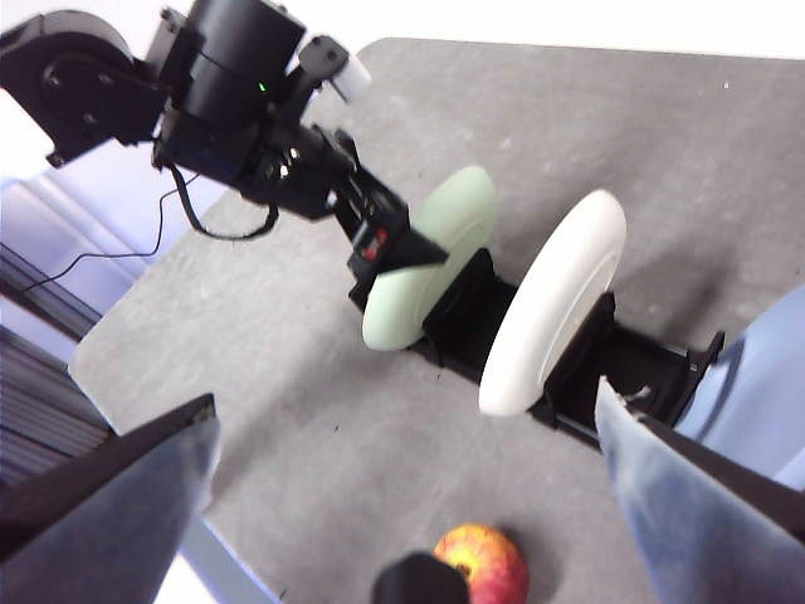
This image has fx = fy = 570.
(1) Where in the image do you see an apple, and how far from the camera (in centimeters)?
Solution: x=484, y=563, 40.8 centimeters
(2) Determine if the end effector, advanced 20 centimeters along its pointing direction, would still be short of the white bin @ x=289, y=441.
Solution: Can't see any white bin.
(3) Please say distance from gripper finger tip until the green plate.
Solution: 34.2 centimeters.
